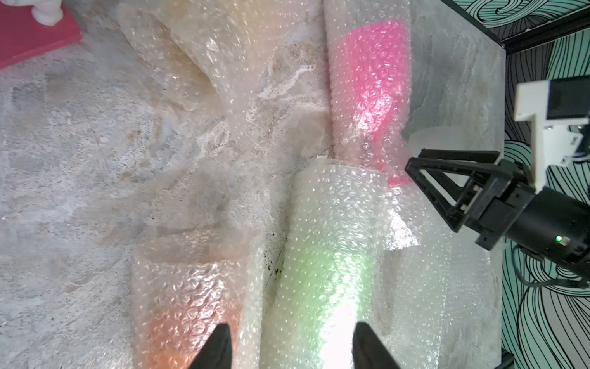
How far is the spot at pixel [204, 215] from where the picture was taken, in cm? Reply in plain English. The depth of the spot at pixel [204, 215] is 25.7 cm.
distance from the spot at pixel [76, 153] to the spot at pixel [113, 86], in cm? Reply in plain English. Between the spot at pixel [76, 153] and the spot at pixel [113, 86], the distance is 5.9 cm.
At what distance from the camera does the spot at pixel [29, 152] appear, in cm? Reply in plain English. The estimated depth of the spot at pixel [29, 152] from the camera is 19.0 cm.
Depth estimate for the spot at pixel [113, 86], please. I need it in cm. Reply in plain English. The camera is separated from the spot at pixel [113, 86] by 21.7 cm.
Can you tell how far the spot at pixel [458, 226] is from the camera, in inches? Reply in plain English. In this image, the depth of the spot at pixel [458, 226] is roughly 10.4 in.
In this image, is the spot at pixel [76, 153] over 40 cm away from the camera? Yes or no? No.
